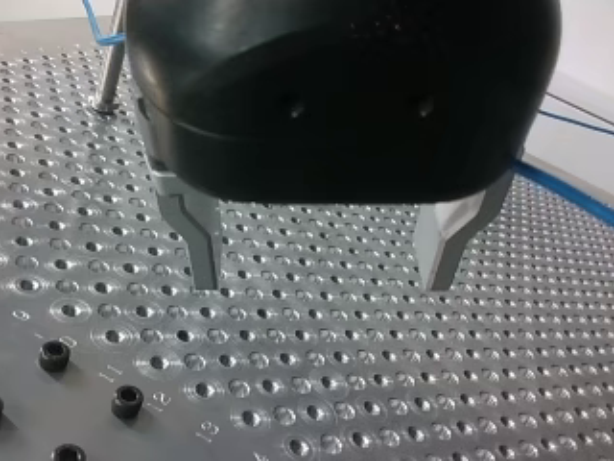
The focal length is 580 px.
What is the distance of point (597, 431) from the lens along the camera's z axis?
0.295m

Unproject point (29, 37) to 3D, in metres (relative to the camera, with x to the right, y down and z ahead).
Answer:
(-0.209, -0.145, 0.436)

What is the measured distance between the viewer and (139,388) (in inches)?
7.58

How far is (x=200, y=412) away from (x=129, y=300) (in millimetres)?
60

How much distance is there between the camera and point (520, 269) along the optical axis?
0.429 meters

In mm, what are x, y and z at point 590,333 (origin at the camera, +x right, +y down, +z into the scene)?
(182, 66, 384)

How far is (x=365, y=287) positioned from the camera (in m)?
0.321

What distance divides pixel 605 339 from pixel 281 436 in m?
0.268

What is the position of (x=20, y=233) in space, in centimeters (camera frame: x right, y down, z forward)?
(-12.3, 0.1, 24.5)

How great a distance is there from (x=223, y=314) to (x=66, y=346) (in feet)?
0.244

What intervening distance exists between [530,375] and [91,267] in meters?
0.230

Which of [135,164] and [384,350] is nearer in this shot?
[384,350]

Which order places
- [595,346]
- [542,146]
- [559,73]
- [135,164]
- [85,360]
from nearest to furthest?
[85,360] → [135,164] → [595,346] → [542,146] → [559,73]

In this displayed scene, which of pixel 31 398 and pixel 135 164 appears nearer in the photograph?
pixel 31 398

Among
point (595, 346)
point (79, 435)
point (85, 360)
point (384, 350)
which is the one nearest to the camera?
point (79, 435)

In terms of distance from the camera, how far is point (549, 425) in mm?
281

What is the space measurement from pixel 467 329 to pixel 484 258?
0.108 meters

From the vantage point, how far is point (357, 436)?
0.741 feet

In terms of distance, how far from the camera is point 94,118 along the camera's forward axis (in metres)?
0.367

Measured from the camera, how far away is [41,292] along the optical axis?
0.221 metres

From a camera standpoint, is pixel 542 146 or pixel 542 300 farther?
pixel 542 146

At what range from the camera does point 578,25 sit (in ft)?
4.332

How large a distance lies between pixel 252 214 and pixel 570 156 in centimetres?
99.4
